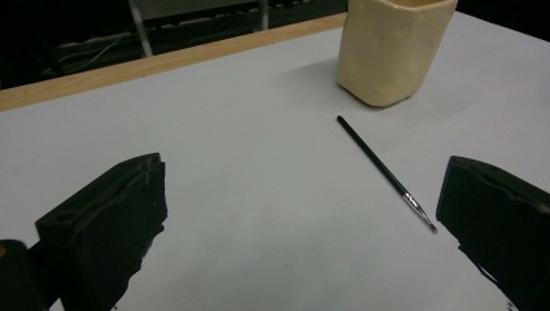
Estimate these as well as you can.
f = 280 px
Q1. Any idea how far the cup near (x=392, y=49) is from the brush near (x=382, y=170)?
A1. 11.7 cm

Q2. At what distance from the camera does the cup near (x=392, y=49) appear?
A2. 26.9 cm

Q3. Estimate depth: the brush near (x=382, y=170).
A3. 25.7 cm

